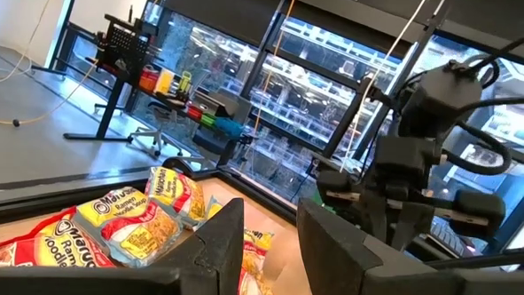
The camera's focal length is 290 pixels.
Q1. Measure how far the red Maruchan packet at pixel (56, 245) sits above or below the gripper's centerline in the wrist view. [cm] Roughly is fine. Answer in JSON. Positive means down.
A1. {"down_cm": 11}

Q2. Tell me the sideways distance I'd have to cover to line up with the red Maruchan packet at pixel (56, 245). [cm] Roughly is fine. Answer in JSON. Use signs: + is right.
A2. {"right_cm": -19}

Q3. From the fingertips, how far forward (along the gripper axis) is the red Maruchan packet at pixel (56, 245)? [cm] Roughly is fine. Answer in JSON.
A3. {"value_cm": 13}

